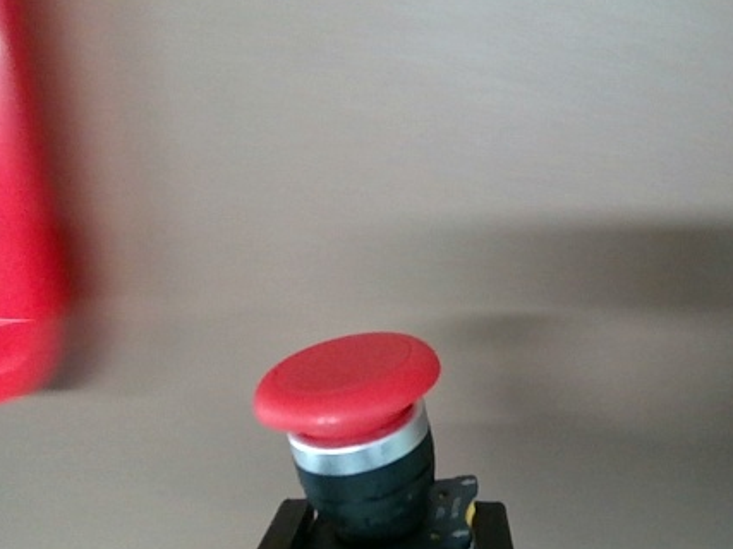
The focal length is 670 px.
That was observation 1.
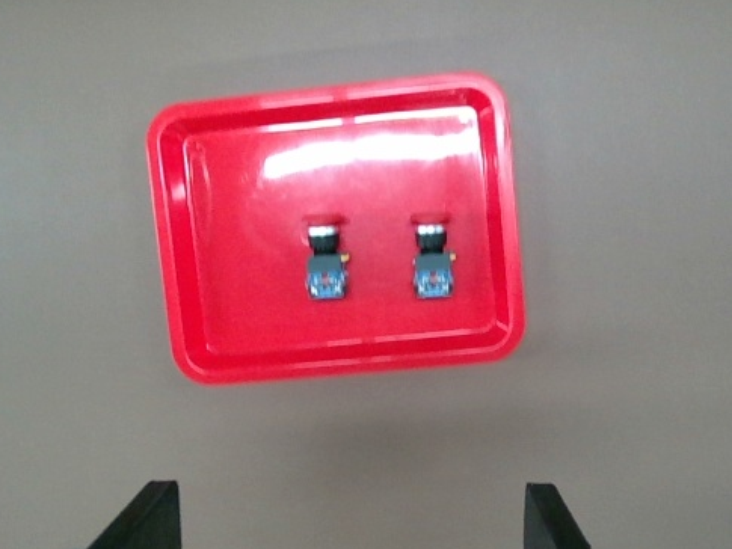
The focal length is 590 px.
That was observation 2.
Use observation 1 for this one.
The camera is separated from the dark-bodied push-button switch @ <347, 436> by 13 cm.
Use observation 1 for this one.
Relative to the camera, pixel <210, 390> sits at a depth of 27 cm.
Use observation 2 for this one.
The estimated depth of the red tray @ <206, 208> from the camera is 57 cm.
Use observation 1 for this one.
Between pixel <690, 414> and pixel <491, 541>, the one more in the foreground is pixel <491, 541>.
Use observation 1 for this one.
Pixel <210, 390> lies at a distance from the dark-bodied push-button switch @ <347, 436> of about 15 cm.
